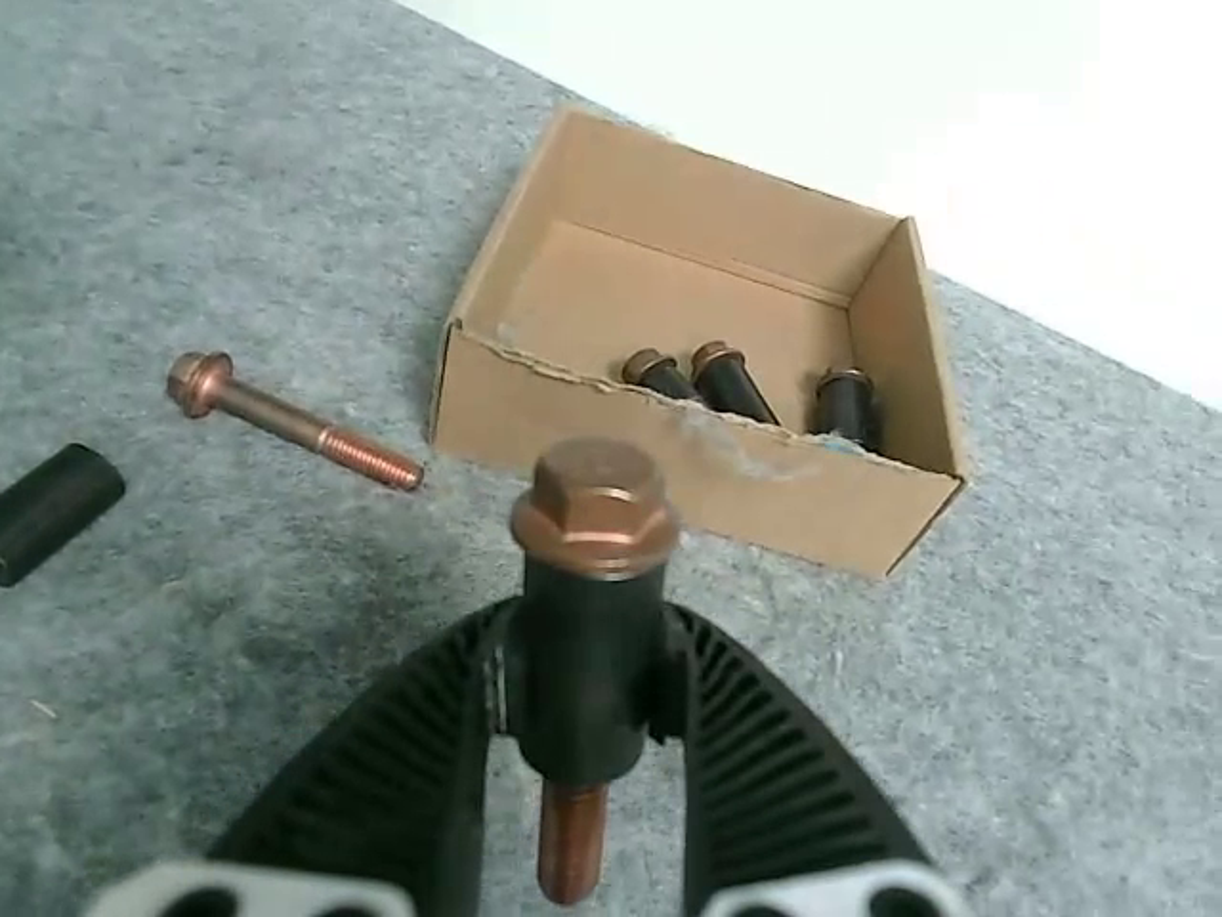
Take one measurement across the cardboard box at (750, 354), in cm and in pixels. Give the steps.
True size ≈ 15.0 cm
Edges: (471, 269), (955, 417)
Size in the image = √((955 - 471)² + (417 - 269)²) = 506 px
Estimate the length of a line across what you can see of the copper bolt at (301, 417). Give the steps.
True size ≈ 5.9 cm
Edges: (171, 373), (380, 445)
Size in the image = √((380 - 171)² + (445 - 373)²) = 221 px
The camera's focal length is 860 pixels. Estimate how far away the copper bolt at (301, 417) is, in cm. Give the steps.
Distance from the camera = focal length × true size / size in the image = 860 × 5.9 / 221 = 23.0 cm
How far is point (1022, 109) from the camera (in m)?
0.382
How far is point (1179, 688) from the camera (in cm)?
27.8
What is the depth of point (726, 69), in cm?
42.8
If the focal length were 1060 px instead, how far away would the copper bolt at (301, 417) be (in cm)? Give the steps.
Distance from the camera = focal length × true size / size in the image = 1060 × 5.9 / 221 = 28.3 cm
